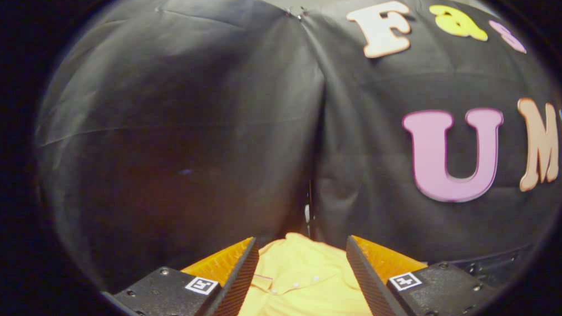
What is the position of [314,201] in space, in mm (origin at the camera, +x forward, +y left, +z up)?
(626, -118, -179)

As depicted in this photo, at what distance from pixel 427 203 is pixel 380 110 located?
367 mm

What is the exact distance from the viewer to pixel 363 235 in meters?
0.556

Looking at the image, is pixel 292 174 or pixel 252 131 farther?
pixel 292 174

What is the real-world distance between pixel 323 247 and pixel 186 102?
48.4 centimetres

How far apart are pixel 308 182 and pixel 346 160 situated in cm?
15.5

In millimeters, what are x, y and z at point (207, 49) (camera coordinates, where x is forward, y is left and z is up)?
(380, 213, 337)

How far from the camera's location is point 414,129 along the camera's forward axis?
1.359 feet

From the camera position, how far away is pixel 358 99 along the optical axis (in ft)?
1.777

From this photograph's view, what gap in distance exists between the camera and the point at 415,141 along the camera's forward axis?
1.362 ft

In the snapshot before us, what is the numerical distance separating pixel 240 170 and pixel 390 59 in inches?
23.46

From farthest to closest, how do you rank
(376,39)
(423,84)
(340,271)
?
1. (376,39)
2. (423,84)
3. (340,271)

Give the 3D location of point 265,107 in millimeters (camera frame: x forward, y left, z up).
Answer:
(489, 45, 162)

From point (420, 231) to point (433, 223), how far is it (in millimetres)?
53

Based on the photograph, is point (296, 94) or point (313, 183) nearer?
point (296, 94)

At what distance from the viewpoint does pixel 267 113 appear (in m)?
0.492

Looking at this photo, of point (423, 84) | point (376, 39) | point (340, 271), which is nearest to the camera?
point (340, 271)

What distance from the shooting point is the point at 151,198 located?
1.038 feet

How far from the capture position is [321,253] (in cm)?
31.8

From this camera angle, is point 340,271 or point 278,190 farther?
point 278,190

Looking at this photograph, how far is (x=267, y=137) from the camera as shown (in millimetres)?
488

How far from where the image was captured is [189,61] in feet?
1.162

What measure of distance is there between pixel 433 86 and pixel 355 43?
0.341m
